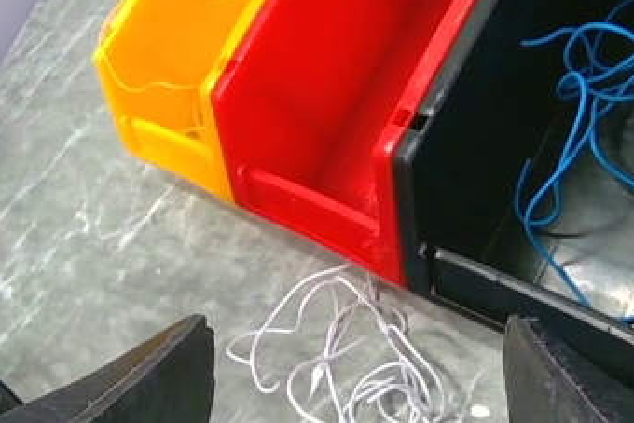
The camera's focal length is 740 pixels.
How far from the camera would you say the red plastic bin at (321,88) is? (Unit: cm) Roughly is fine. 39
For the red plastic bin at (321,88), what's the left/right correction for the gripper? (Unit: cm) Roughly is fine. 3 left
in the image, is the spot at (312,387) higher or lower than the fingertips Lower
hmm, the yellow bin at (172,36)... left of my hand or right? left
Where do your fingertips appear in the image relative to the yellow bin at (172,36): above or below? Below
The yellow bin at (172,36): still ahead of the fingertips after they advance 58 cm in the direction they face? No
